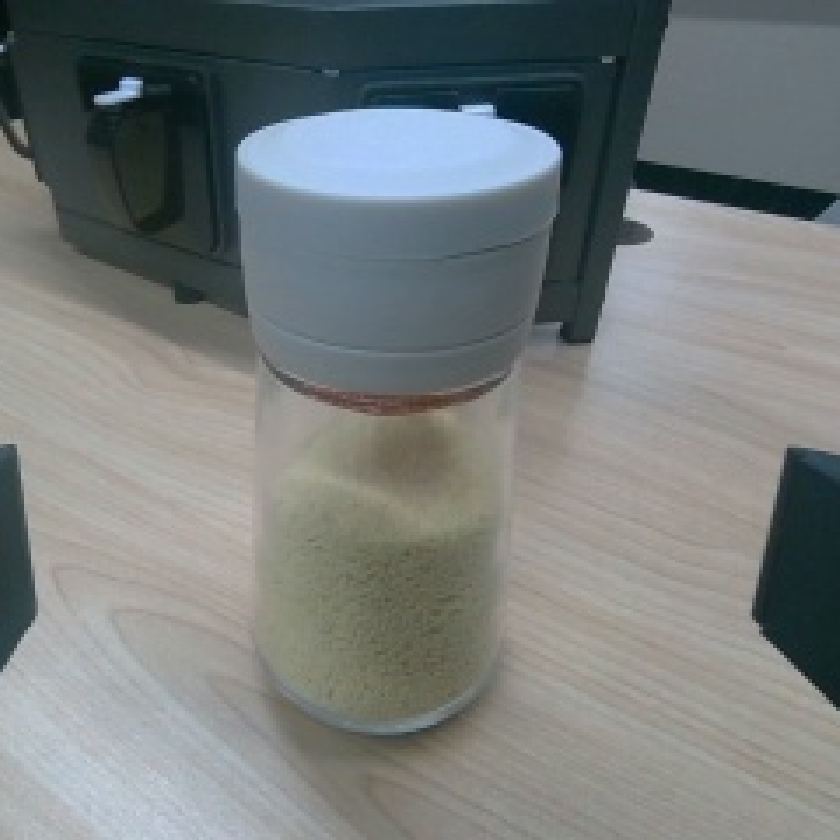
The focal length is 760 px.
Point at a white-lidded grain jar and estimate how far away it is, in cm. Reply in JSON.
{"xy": [393, 197], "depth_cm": 13.3}
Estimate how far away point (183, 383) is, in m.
0.380
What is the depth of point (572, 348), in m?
0.402
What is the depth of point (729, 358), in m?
0.393
